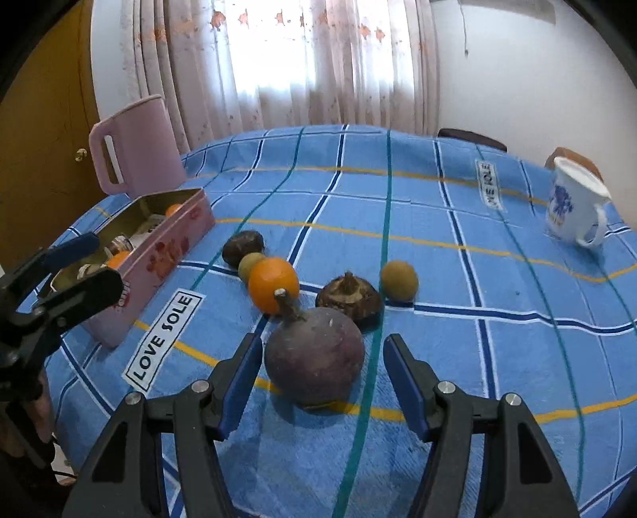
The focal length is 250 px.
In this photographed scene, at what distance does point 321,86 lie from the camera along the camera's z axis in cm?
108.0

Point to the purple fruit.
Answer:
[315, 355]

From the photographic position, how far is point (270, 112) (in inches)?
41.34

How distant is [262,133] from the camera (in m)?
0.414

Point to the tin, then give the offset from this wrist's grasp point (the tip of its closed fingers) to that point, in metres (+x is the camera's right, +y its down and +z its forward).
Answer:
[159, 247], offset (-0.156, -0.062, 0.068)

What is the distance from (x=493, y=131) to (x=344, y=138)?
2.228m

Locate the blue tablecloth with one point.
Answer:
[458, 223]

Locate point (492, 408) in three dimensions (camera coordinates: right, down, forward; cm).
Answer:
(6.0, 4.7, 6.0)

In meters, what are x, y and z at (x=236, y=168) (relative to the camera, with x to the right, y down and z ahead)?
(-0.158, -0.197, 0.406)

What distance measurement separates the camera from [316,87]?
1.091m

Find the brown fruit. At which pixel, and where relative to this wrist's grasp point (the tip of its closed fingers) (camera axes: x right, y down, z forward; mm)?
(350, 297), offset (17, -22, 18)

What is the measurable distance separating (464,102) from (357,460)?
102.75 inches

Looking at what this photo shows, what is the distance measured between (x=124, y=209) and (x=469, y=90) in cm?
258.9

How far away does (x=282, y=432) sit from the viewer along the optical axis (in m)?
0.108

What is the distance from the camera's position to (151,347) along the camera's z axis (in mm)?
148

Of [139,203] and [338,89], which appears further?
[338,89]

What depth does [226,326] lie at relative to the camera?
0.163 meters

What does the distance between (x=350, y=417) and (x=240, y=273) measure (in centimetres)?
12.9

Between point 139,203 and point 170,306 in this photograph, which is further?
point 139,203

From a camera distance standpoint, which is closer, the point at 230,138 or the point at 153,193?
the point at 153,193

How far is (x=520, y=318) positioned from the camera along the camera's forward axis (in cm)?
13.5
